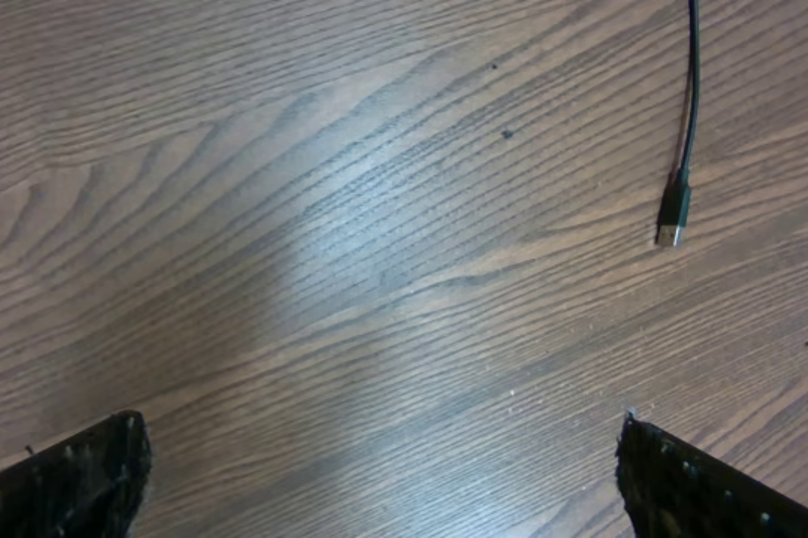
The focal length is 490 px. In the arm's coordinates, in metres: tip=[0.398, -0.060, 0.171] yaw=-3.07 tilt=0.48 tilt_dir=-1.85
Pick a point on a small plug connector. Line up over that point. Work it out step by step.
Small plug connector: pixel (674, 214)
Where the gripper would land: (331, 328)
Gap right in the picture ≈ 0.216 m
Gap up in the picture ≈ 0.071 m
Picture right, in the arm's axes = (cos(yaw), sin(yaw)) = (cos(-3.07), sin(-3.07)) = (-0.997, -0.072)
Picture up, in the arm's axes = (-sin(yaw), cos(yaw)) = (0.072, -0.997)
Move = gap right × picture right + gap up × picture up = 0.216 × (-0.997, -0.072) + 0.071 × (0.072, -0.997) = (-0.210, -0.086) m
Target = tip + move = (0.398, -0.060) + (-0.210, -0.086) = (0.188, -0.146) m
Length of the move = √((-0.210)² + (-0.086)²) = 0.227 m
Lined up before the move (within 0.02 m)? 0.227 ≥ 0.02, so no
